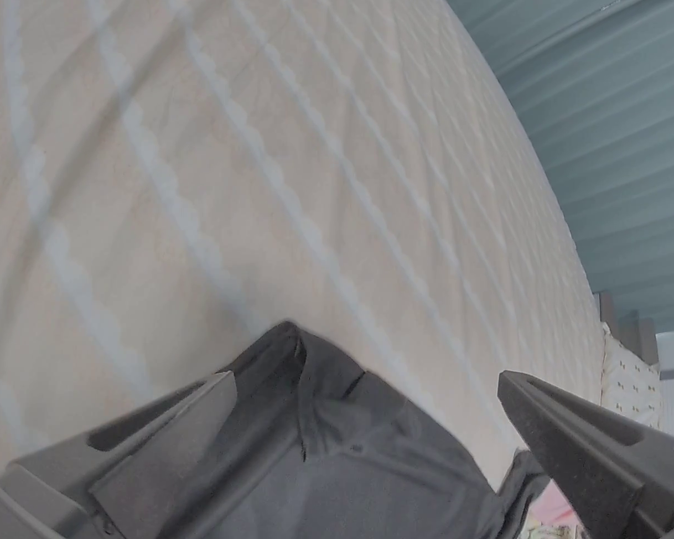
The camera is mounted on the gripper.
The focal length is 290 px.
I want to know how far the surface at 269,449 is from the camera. 6.9 inches
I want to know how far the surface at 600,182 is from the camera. 36.3 inches
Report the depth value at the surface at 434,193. 13.5 inches
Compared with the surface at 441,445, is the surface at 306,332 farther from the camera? no
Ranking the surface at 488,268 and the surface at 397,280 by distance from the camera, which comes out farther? the surface at 488,268
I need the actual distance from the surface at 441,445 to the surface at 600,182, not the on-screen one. 53.8 inches
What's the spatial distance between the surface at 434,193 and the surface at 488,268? 5.8 inches
